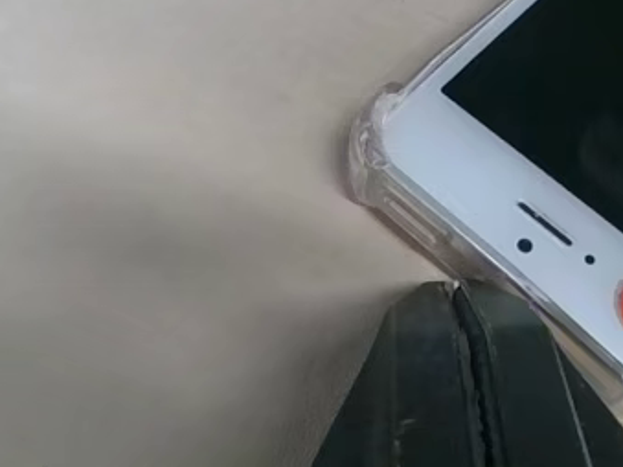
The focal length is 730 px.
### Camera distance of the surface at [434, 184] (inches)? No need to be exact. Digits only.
4

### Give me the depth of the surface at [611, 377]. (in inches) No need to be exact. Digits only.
4

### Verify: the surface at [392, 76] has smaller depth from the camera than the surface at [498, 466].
no

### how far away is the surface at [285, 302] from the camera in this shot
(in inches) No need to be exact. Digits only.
4

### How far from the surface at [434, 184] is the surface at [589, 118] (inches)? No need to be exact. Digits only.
1

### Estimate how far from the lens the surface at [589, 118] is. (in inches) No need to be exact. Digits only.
4

